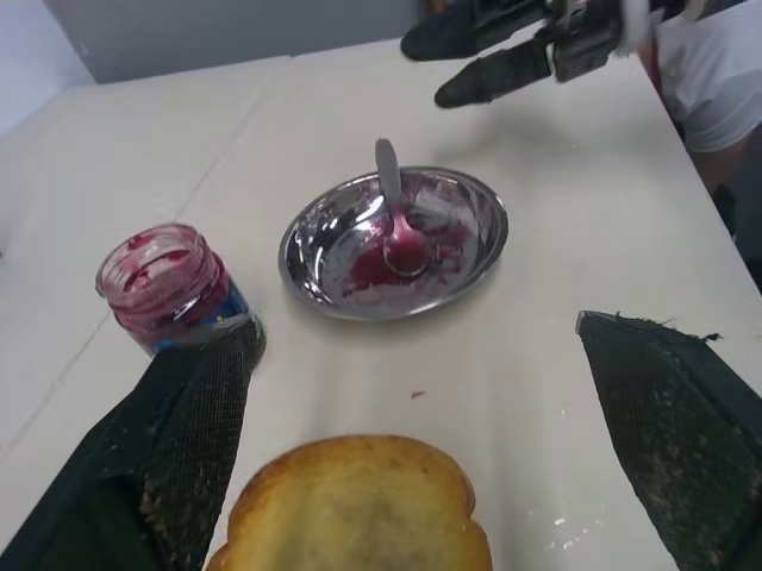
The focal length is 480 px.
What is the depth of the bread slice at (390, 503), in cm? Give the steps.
Physical size ≈ 9.5 cm
Edges: (236, 503), (474, 503)
Apparent size = 474 - 236 = 238 px
Distance from the camera = focal length · physical size / apparent size = 480 · 9.5 / 238 = 19.2 cm
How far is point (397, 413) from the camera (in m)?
0.23
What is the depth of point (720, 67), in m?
0.69
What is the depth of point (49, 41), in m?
0.72
